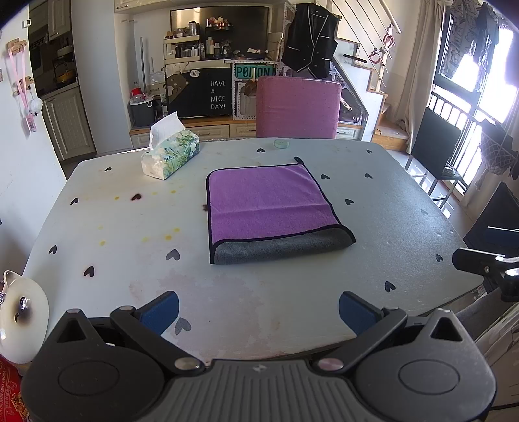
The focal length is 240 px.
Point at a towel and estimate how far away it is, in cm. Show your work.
Location: (272, 207)
Opposite edges: (207, 219), (331, 203)
Span in the image = √((331 − 207)² + (219 − 203)²) = 125 px
Actual span ≈ 30.0 cm
Depth = focal length × actual span / span in the image = 240 × 30.0 / 125 = 57.6 cm
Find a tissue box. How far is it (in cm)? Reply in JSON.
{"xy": [171, 155], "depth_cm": 59.7}
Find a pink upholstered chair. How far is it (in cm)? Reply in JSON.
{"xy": [297, 107], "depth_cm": 183.1}
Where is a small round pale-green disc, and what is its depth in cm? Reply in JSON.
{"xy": [281, 142], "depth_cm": 76.2}
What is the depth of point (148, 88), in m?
2.00
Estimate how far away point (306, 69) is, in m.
1.74
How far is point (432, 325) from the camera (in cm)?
6.9
